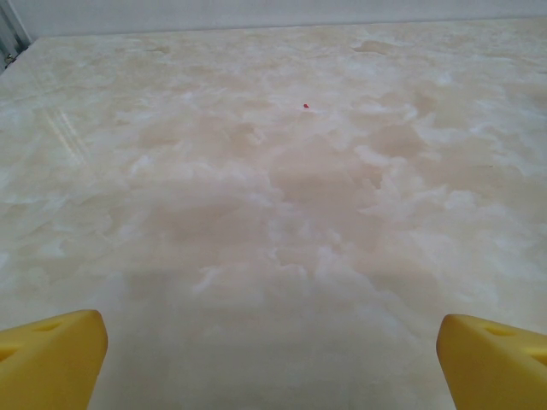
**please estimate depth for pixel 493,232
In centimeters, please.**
Roughly 18.2 cm.

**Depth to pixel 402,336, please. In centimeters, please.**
I'd say 14.9 cm.

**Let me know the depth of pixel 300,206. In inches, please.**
7.9 in from the camera.

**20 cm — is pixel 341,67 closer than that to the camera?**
Nope

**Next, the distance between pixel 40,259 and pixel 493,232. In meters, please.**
0.250 m

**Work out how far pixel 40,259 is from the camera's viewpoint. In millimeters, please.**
185 mm.

